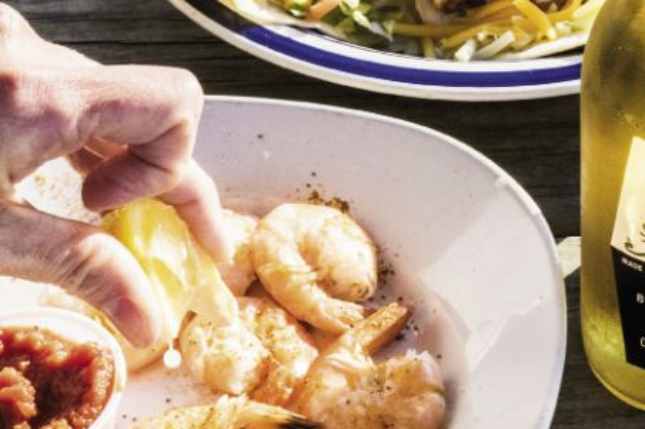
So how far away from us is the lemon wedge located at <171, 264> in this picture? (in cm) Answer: About 76.2 cm.
